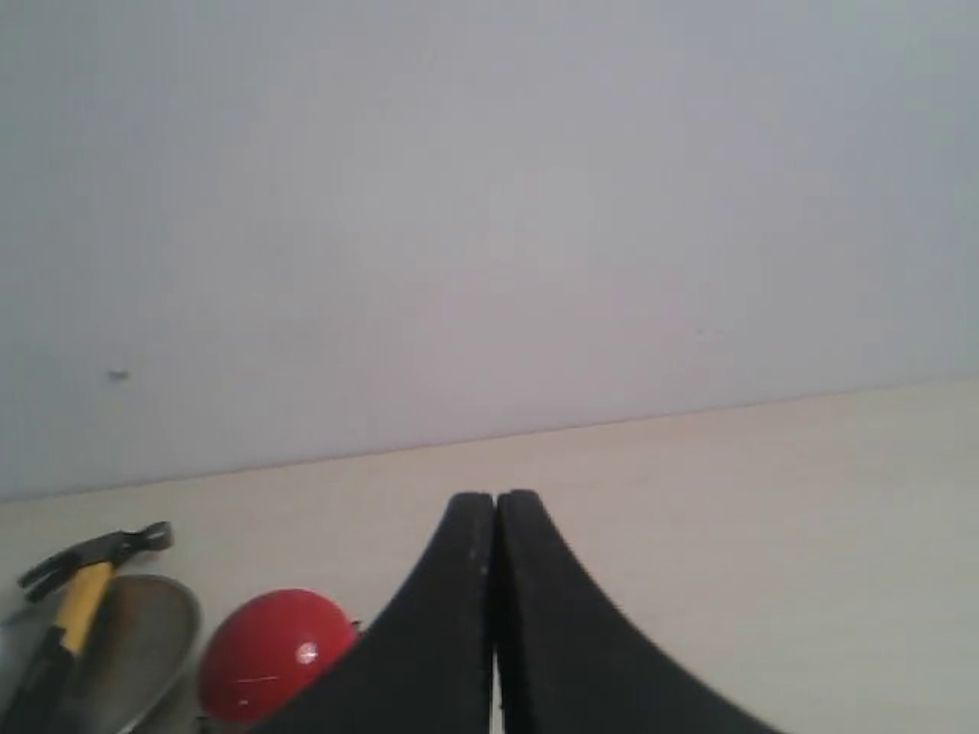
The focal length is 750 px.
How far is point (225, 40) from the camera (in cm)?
58.6
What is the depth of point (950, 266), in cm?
61.7
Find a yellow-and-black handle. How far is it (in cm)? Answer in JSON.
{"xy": [66, 627], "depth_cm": 53.9}
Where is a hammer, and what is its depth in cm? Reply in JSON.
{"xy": [86, 566], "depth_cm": 61.1}
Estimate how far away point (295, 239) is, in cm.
65.4
